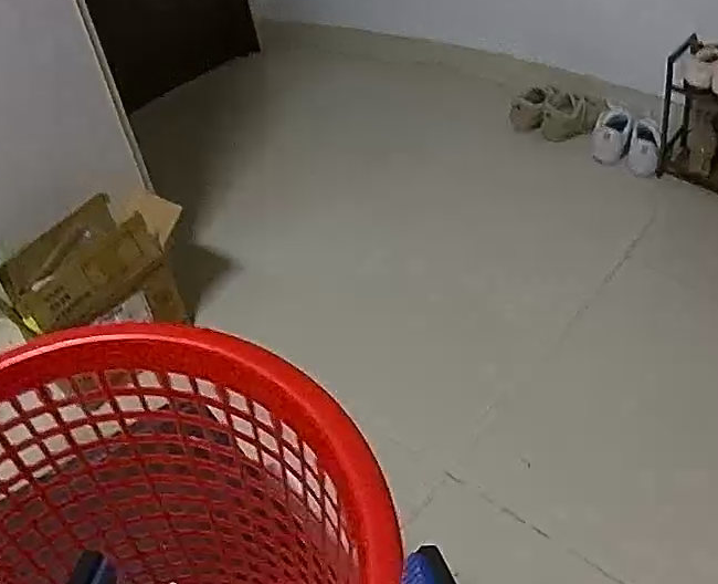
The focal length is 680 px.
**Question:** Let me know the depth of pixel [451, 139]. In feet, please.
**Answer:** Roughly 5.5 ft.

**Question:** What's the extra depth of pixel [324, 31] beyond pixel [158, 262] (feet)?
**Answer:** Roughly 3.6 ft.

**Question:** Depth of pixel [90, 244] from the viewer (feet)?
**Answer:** Roughly 3.4 ft.

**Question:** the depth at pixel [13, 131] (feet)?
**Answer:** Roughly 3.2 ft.

